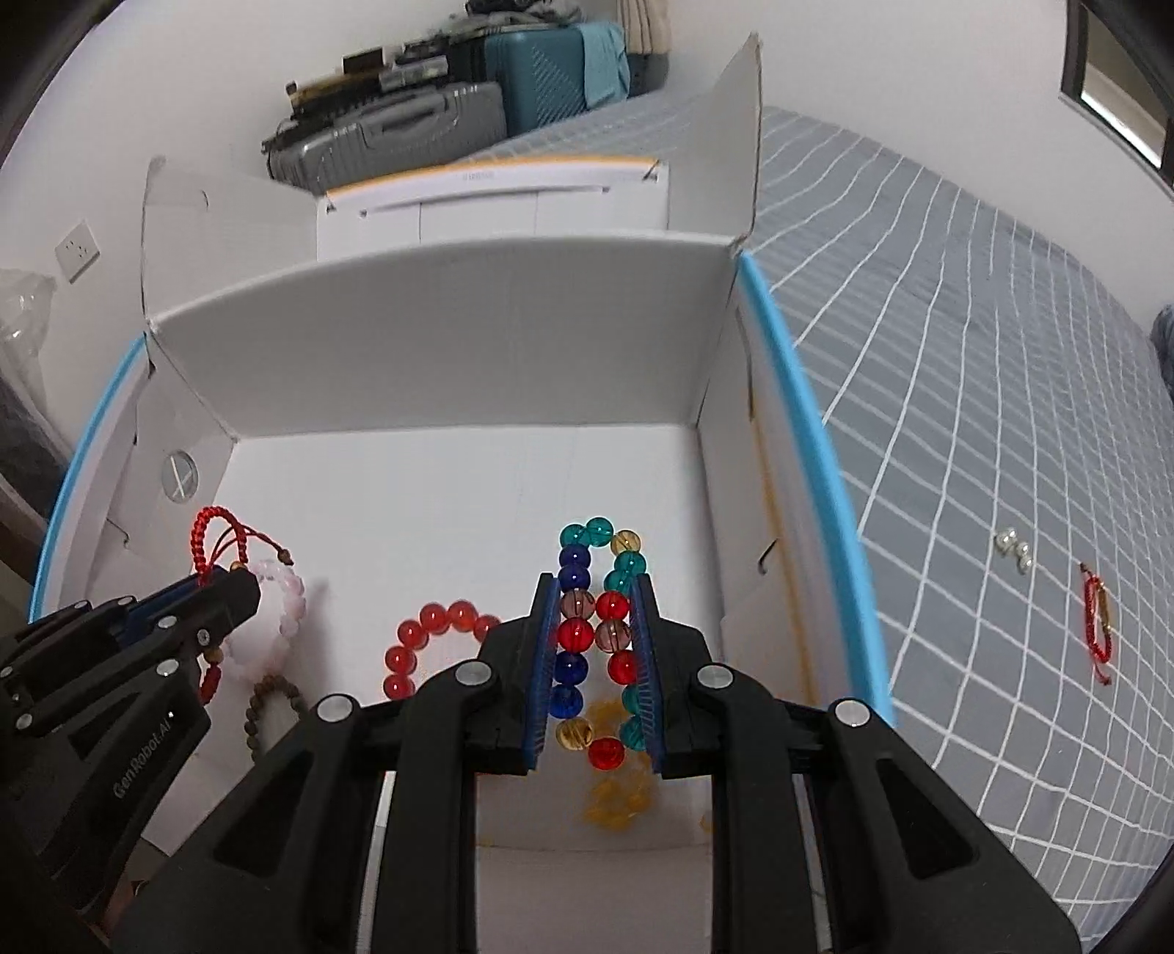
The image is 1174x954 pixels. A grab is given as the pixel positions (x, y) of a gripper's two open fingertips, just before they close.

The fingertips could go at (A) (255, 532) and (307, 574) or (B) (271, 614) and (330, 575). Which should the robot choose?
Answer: A

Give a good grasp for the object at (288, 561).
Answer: [[266, 594], [309, 528]]

